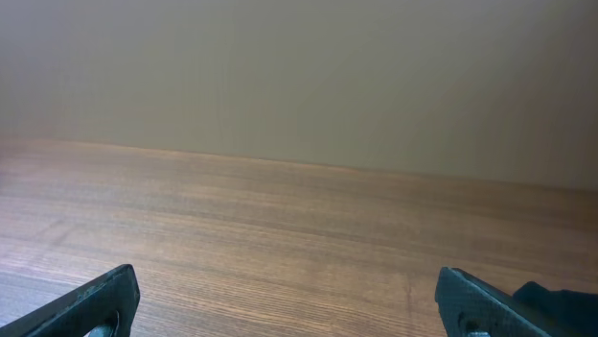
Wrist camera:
The surface at (384, 194) lies at roughly 0.524 m from the camera.
The surface at (404, 204) lies at roughly 0.497 m from the camera.
The surface at (119, 87) lies at roughly 0.639 m from the camera.
The surface at (14, 177) lies at roughly 0.553 m from the camera.
The surface at (574, 178) lies at roughly 0.551 m from the camera.
